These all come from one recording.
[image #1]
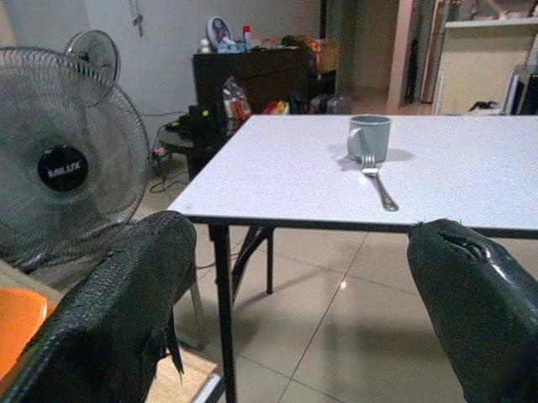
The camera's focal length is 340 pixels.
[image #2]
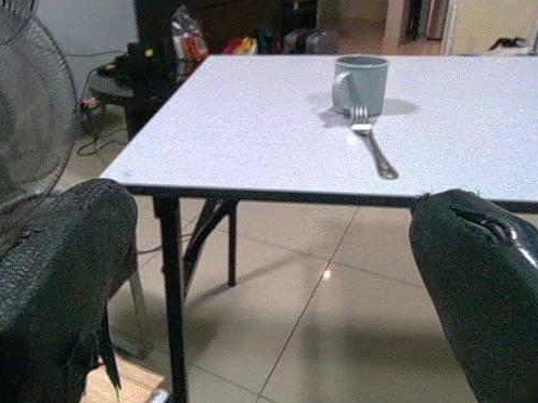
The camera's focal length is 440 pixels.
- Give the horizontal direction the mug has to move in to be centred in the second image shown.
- left
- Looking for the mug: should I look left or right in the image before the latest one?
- right
